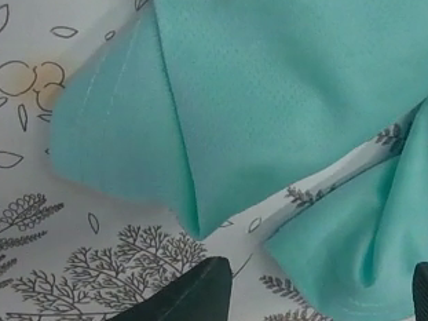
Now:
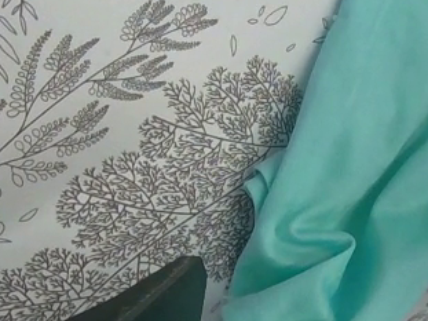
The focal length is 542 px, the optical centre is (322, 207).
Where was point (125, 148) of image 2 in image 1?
out of view
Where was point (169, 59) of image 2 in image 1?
[10, 257]
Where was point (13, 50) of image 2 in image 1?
out of view
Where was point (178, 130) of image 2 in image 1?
[44, 318]
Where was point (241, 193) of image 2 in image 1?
out of view
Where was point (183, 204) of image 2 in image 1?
out of view
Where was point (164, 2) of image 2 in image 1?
out of view
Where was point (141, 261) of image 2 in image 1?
out of view
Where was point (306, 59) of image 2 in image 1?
hidden
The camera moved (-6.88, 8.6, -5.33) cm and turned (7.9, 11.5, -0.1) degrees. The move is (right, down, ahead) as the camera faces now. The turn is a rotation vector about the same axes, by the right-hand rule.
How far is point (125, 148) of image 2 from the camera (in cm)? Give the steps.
Match in image 1: out of view, so can't triangulate
Depth ≈ 18.9 cm
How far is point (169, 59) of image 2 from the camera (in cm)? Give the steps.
Match in image 1: (10, 257)
Lens distortion: small
Without the rotation = (10, 257) rotated by (-7.9, -11.5, 0.1) degrees = (-168, 348)
Shift in x = -168 - 169 = -337 px
Pixels from centre = -168 - 322 = -490 px
Depth = (focal length · move right - pixels from centre · move ahead) / shift = (542 · (-6.88) - (-490) · (-5.33)) / (-337) = (-3728.96 - 2611.7) / (-337) = -6340.66 / (-337) = 18.8 cm
